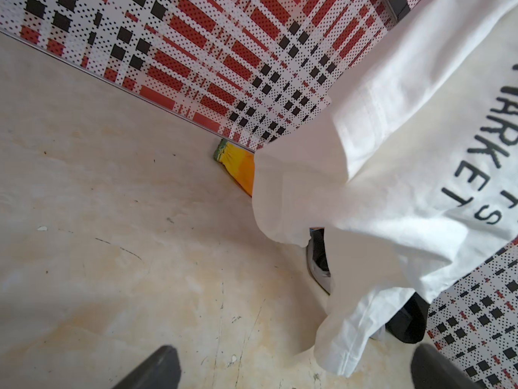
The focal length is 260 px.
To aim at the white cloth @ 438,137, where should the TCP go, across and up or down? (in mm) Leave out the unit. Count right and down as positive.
[+97, -53]
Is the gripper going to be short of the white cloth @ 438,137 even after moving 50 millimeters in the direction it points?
Yes.
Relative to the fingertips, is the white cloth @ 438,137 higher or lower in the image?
Higher.
